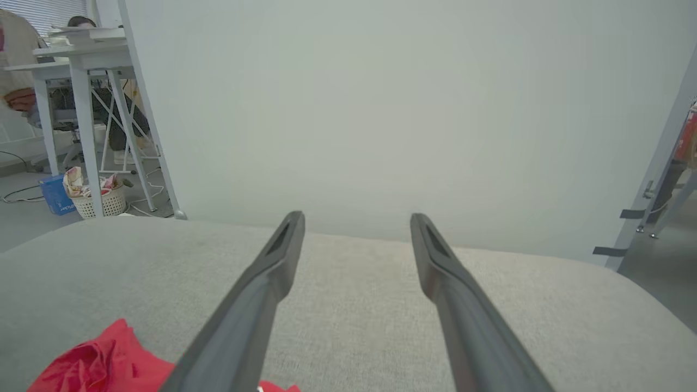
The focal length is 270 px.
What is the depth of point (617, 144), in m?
0.490
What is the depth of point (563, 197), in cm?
55.1
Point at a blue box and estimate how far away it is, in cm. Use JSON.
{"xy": [61, 206], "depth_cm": 147.5}
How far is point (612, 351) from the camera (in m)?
0.262
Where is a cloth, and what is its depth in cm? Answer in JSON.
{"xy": [107, 365], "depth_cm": 21.3}
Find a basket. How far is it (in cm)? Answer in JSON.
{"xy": [112, 197], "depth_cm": 137.6}
